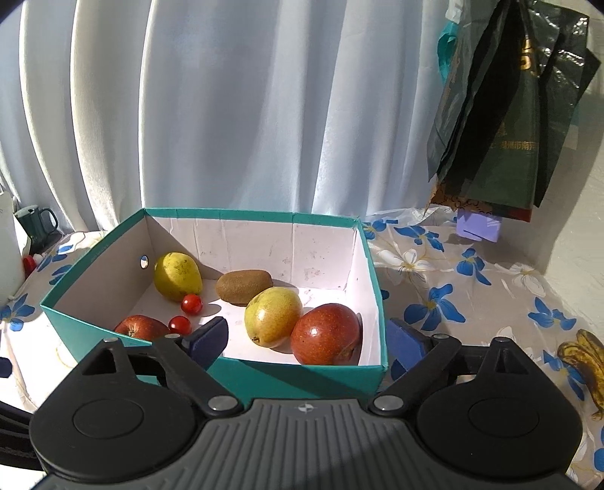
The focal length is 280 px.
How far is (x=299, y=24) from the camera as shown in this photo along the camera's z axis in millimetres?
360

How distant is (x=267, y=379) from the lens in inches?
6.26

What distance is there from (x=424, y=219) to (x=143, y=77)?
0.61 m

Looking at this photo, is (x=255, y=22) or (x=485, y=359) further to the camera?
(x=255, y=22)

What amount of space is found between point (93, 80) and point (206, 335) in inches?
20.24

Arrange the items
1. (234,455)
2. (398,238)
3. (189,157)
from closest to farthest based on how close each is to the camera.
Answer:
(234,455)
(189,157)
(398,238)

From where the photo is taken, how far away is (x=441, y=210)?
1.850ft

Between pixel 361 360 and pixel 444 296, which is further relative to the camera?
pixel 444 296

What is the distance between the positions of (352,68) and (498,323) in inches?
18.81

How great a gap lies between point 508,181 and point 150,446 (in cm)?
40.8

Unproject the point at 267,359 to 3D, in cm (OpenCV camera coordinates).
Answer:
(-4.0, 11.0, 27.7)

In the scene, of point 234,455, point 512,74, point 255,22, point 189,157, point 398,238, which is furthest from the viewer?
point 398,238

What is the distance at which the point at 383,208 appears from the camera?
58.9 centimetres

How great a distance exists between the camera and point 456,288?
37.9cm

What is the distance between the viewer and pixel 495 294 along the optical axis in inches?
14.83

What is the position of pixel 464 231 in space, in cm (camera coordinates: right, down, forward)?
(26.9, -3.8, 42.2)

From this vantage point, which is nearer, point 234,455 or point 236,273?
point 234,455

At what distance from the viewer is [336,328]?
0.787 ft

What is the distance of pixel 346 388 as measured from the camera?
0.530ft

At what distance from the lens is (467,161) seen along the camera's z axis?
0.34 m

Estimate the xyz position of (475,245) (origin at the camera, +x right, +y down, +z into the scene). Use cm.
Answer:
(34.4, -1.7, 49.7)

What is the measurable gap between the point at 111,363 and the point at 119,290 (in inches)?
10.79

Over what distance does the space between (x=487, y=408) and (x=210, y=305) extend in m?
0.34
